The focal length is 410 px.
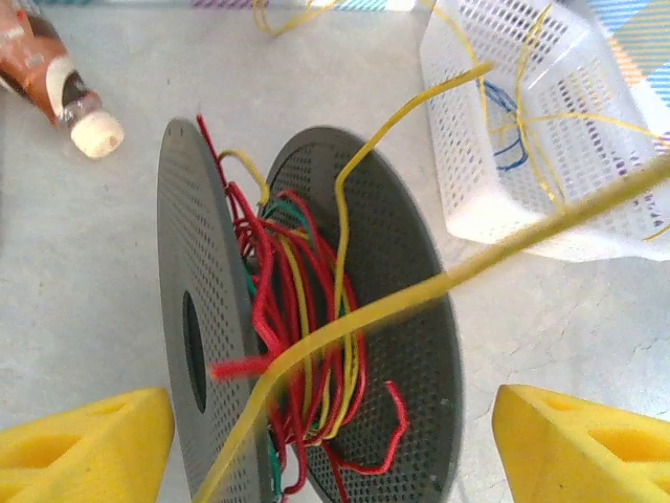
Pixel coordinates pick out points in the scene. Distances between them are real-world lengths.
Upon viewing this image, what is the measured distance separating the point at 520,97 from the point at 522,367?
387 millimetres

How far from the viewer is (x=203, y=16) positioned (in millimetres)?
408

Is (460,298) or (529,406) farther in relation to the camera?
(460,298)

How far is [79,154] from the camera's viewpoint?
0.301 meters

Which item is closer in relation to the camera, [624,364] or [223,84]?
[223,84]

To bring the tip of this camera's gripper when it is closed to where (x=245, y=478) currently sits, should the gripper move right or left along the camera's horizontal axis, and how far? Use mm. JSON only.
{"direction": "left", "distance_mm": 24}

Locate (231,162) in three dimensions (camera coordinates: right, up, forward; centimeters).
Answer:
(-8.3, 7.7, 35.2)

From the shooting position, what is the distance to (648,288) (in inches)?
20.87

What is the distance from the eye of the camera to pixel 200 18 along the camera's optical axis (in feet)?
1.331

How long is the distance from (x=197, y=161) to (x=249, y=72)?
30.6 cm

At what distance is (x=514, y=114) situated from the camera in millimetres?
550

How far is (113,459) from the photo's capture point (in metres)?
0.070

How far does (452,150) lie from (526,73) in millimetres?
282

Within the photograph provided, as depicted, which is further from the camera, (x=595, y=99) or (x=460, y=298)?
(x=595, y=99)

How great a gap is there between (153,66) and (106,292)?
210 millimetres

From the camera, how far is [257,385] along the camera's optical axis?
11.3 cm

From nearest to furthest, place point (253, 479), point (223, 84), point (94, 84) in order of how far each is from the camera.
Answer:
1. point (253, 479)
2. point (94, 84)
3. point (223, 84)

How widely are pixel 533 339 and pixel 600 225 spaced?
0.178 m

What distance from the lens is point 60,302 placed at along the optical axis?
0.848 feet

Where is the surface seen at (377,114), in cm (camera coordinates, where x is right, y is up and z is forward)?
(5.3, 15.2, 45.3)

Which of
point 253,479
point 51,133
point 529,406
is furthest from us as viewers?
point 51,133

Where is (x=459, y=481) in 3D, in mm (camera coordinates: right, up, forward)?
(101, -178, 318)

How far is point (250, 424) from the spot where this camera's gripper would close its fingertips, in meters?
0.032

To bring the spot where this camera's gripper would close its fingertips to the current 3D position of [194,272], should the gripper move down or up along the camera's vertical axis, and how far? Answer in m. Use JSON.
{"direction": "up", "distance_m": 0.028}

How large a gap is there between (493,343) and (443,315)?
0.996 feet

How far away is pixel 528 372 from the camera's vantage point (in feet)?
1.281

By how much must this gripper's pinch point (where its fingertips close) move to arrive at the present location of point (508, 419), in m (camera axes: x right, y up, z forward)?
(0.038, -0.001, -0.005)
